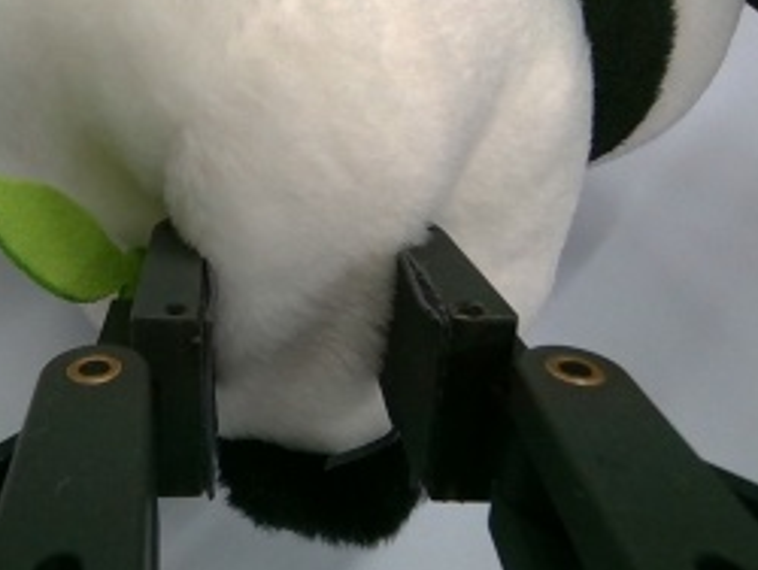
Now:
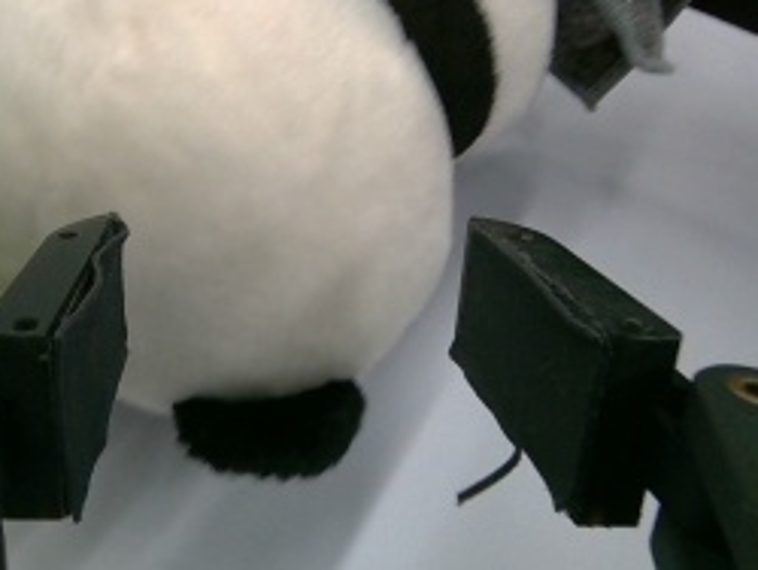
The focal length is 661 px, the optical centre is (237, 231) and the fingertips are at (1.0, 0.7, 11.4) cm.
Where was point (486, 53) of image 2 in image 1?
[659, 64]
